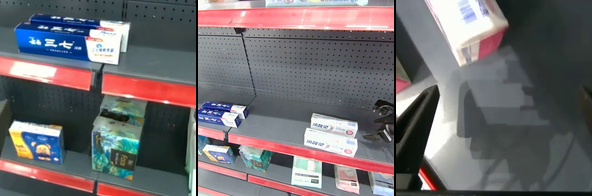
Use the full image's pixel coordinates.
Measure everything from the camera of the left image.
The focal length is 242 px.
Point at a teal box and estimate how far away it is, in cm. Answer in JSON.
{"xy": [117, 141], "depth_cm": 65.9}
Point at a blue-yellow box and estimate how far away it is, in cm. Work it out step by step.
Position in the image: (37, 142)
Edge pixels: (12, 139), (63, 145)
Size in pixels = √((63 - 12)² + (145 - 139)²) = 51 px
Actual size ≈ 16.2 cm
Depth = focal length · actual size / size in pixels = 242 · 16.2 / 51 = 76.9 cm
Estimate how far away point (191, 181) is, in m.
0.73
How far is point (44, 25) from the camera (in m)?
0.52
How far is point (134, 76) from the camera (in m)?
0.47
